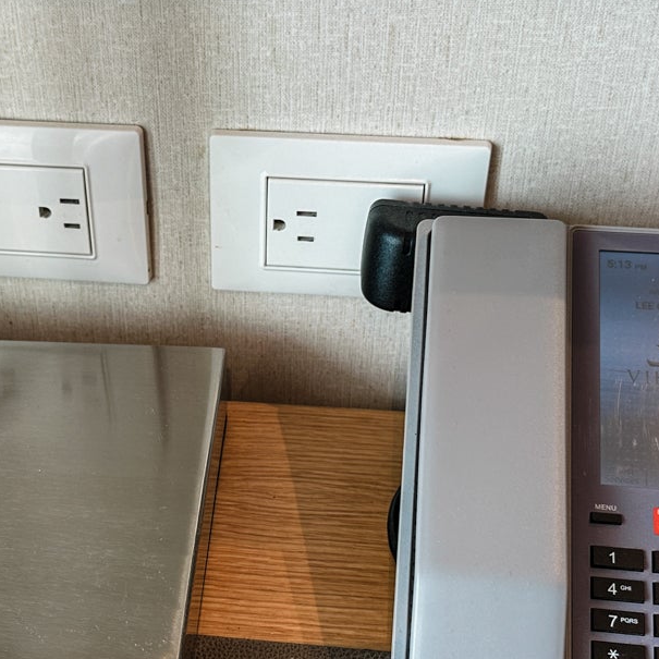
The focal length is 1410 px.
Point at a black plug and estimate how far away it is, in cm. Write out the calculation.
Pixel: (404, 245)
Endpoints: (362, 276), (529, 209)
Apparent size = √((529 − 362)² + (276 − 209)²) = 180 px
Real size ≈ 7.4 cm
Depth = focal length × real size ÷ apparent size = 1410 × 7.4 ÷ 180 = 58.0 cm
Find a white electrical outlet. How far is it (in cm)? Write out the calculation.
Pixel: (318, 202)
Endpoints: (214, 233), (489, 157)
Apparent size = √((489 − 214)² + (233 − 157)²) = 285 px
Real size ≈ 12.3 cm
Depth = focal length × real size ÷ apparent size = 1410 × 12.3 ÷ 285 = 60.9 cm
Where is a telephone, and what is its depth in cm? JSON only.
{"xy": [588, 495], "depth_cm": 51.2}
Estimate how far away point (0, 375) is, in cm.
63.4
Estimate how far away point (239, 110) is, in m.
0.60
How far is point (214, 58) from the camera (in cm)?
58.4
